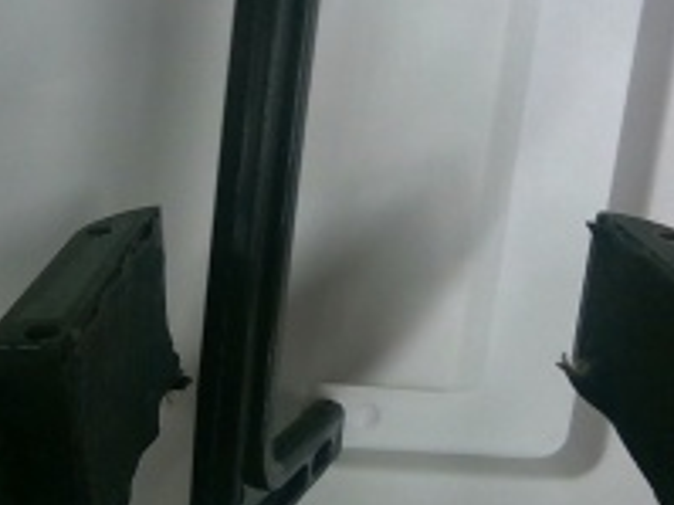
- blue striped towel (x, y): not visible
- black hinged carry handle (x, y): (259, 191)
